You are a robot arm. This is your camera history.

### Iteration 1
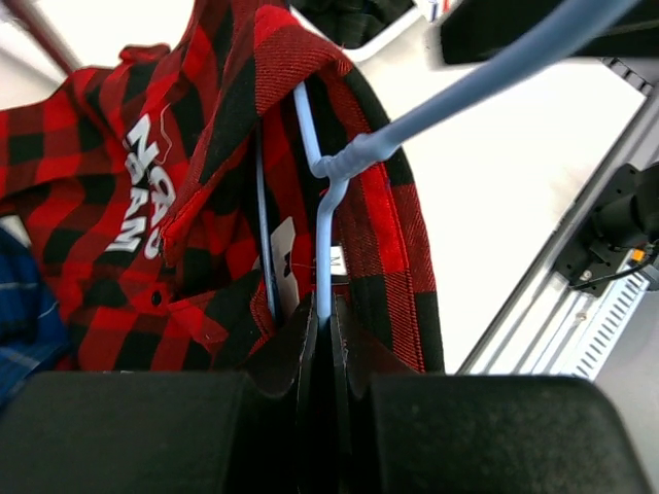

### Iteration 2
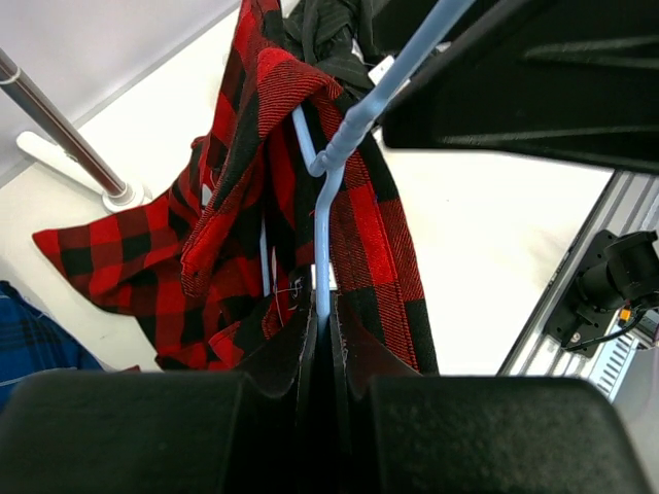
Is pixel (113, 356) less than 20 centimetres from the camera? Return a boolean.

false

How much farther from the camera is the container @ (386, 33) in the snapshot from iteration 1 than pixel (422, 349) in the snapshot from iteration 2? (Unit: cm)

30.2 centimetres

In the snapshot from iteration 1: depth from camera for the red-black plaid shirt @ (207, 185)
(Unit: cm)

16.4 centimetres

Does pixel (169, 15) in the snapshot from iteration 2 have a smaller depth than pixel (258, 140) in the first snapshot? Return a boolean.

false

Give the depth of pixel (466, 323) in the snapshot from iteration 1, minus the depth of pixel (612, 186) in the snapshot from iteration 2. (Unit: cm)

-16.5 centimetres

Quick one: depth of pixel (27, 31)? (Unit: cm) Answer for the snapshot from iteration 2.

50.1 centimetres

